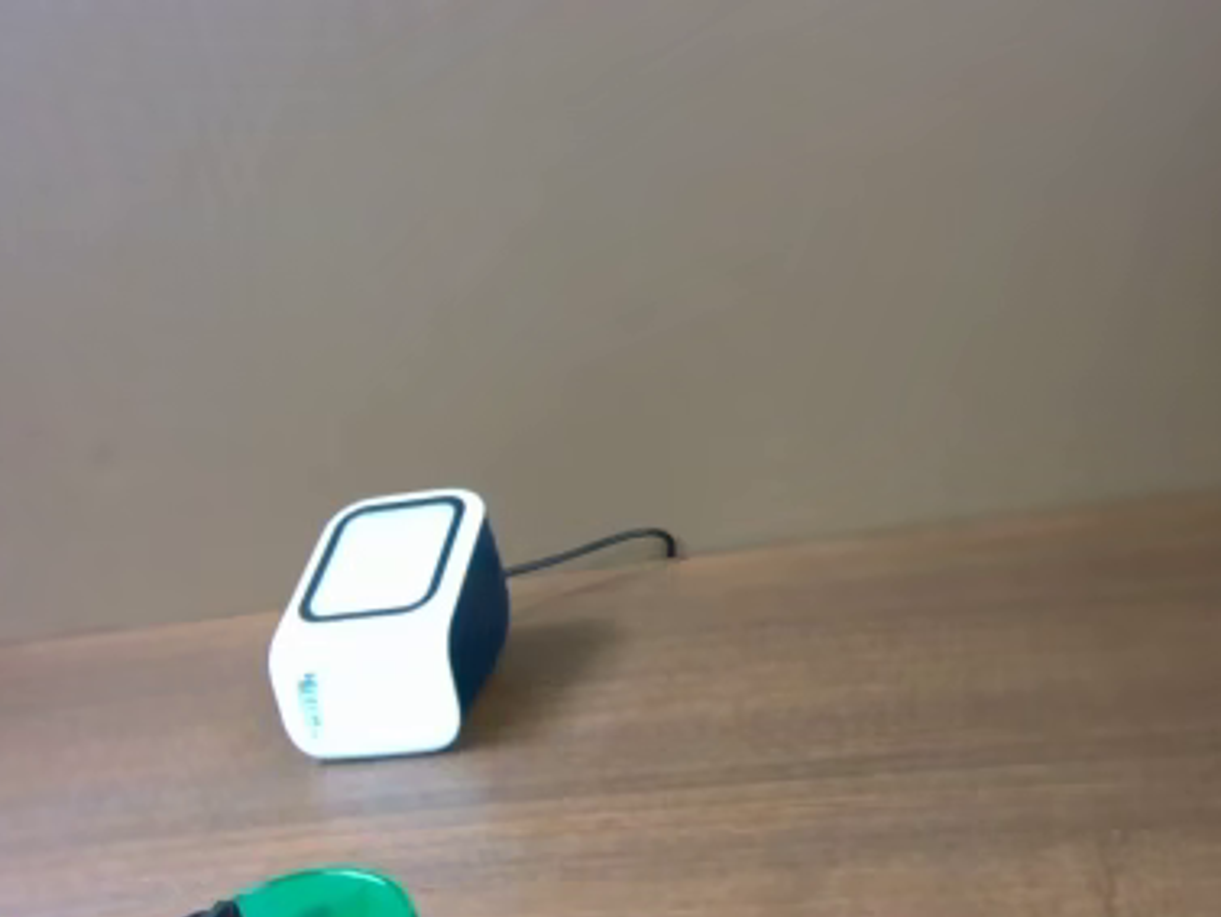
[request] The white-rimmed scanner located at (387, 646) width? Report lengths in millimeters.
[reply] Somewhere near 106 mm.
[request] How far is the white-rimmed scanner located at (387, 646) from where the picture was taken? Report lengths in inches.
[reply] It's roughly 18.7 in from the lens.
